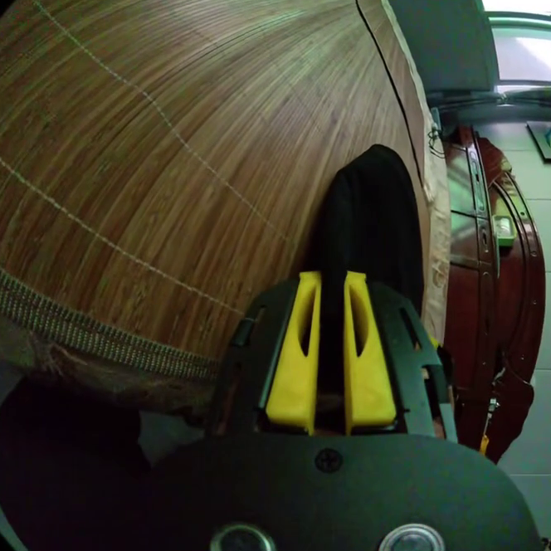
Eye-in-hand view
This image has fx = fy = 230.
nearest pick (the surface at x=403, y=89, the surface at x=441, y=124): the surface at x=403, y=89
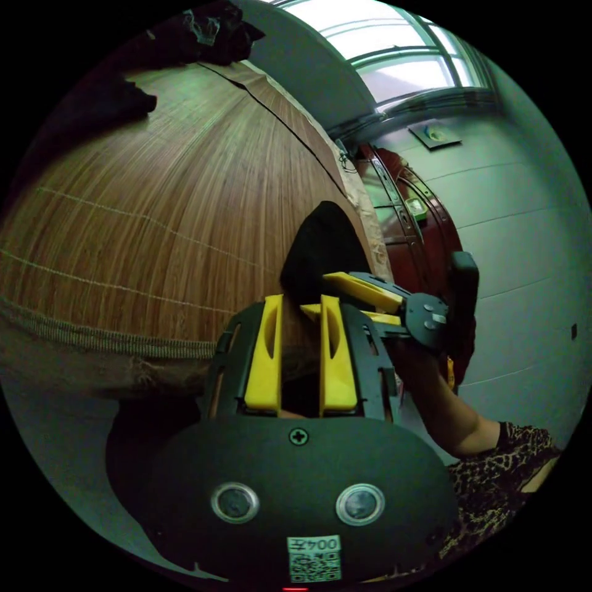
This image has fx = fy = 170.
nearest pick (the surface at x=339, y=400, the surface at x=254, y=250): the surface at x=339, y=400
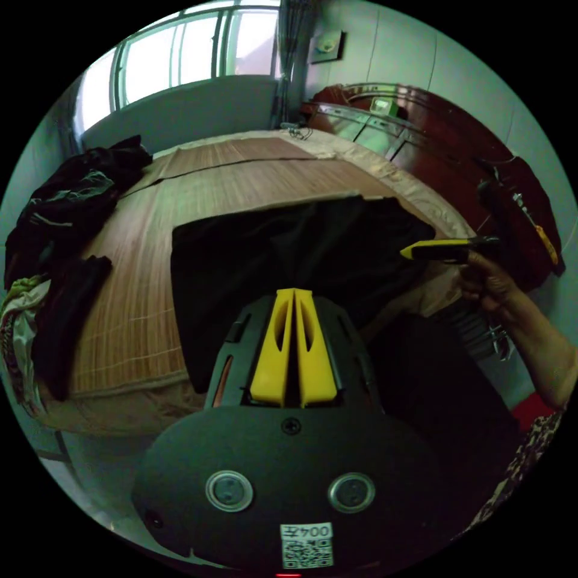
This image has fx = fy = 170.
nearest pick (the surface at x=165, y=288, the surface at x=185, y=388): the surface at x=185, y=388
